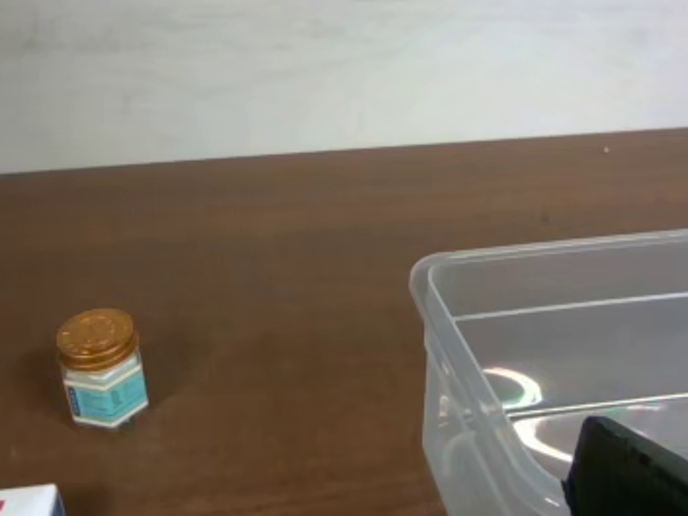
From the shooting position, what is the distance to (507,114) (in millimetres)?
652

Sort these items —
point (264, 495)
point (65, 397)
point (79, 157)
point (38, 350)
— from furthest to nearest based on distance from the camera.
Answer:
point (79, 157) → point (38, 350) → point (65, 397) → point (264, 495)

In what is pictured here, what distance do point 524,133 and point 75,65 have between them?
0.445 metres

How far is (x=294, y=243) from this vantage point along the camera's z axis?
48.1cm

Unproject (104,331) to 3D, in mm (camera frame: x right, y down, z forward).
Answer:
(-118, 36, 303)

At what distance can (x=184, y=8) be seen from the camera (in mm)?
538

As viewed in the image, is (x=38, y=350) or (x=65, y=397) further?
(x=38, y=350)

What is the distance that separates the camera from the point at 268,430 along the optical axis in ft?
1.060

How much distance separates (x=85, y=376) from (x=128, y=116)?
34.8 centimetres

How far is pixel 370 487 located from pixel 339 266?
0.185 m

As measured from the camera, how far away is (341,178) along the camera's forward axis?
57.8 centimetres

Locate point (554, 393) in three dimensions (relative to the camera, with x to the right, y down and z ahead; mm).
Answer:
(103, 67, 333)

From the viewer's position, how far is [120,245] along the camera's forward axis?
47.1 centimetres

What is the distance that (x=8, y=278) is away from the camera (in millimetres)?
428

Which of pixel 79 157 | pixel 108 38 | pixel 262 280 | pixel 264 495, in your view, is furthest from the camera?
pixel 79 157

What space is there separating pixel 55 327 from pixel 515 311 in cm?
27.2

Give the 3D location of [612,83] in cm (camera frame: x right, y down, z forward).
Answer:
(26.5, -17.5, 65.7)

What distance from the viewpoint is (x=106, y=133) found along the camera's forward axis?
0.580 meters

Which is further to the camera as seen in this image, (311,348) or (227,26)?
(227,26)

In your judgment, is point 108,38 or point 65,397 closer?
point 65,397

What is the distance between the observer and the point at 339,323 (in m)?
0.399

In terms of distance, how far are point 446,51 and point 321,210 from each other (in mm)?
210

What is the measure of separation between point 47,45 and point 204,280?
0.279 metres
